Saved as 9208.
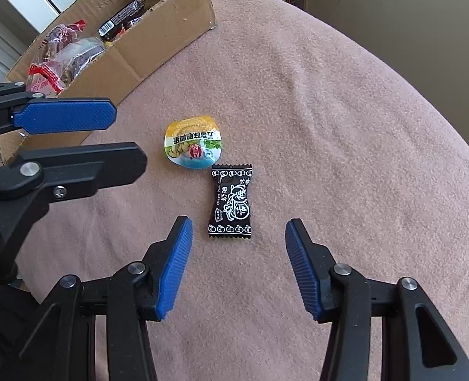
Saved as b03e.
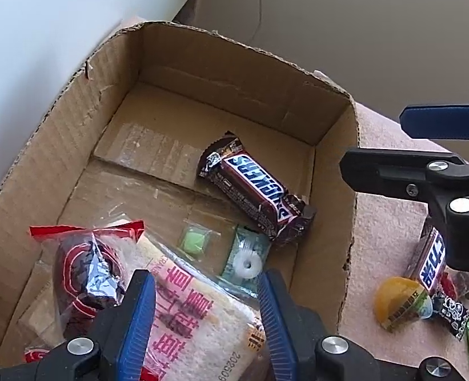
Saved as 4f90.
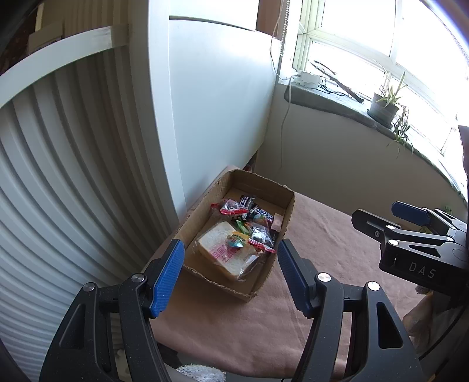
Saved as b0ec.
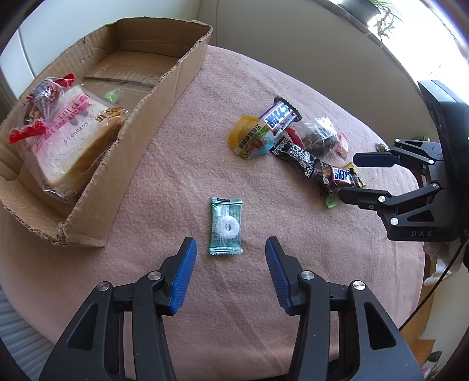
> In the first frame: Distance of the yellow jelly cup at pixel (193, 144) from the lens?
Roughly 6.2 in.
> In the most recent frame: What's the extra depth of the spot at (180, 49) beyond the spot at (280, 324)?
Roughly 2.0 in.
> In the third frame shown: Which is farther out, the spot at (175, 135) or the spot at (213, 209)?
The spot at (213, 209).
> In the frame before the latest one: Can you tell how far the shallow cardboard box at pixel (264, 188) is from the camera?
Roughly 16.9 in.
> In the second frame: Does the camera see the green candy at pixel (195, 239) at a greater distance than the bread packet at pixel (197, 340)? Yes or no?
Yes.
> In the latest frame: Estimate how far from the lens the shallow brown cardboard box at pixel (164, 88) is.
Roughly 4.3 in.
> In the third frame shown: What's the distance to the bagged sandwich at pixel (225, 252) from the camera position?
Roughly 11.9 in.
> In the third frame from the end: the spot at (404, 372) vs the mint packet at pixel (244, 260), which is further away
The mint packet at pixel (244, 260).
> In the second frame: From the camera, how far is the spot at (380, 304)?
Roughly 8.9 in.
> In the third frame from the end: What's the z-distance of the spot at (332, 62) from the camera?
Roughly 28.4 in.
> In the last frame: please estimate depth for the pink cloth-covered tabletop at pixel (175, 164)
Roughly 5.9 in.
